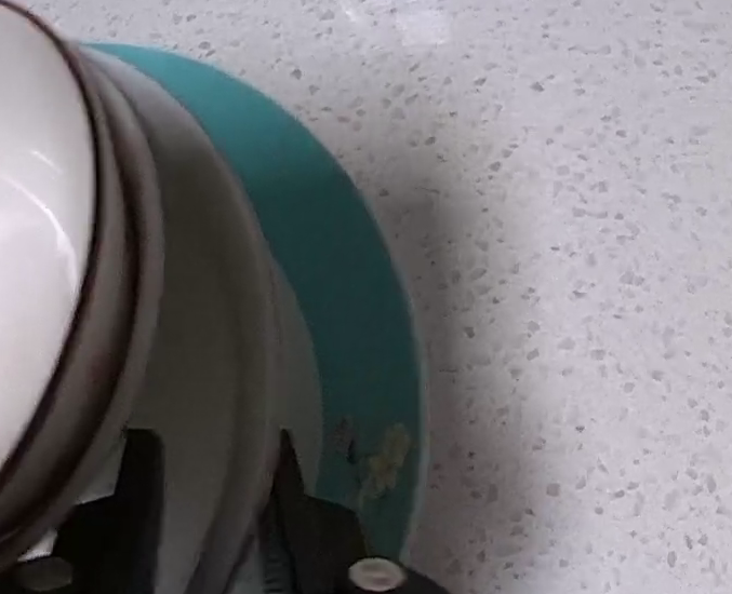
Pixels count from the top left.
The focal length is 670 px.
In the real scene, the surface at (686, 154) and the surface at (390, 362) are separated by thirteen centimetres, point to point.
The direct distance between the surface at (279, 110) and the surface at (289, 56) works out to seven centimetres.
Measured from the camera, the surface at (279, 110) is fifteen centimetres away.
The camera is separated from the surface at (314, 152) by fifteen centimetres.
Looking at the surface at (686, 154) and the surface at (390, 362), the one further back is the surface at (686, 154).
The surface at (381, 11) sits twenty-one centimetres from the camera.
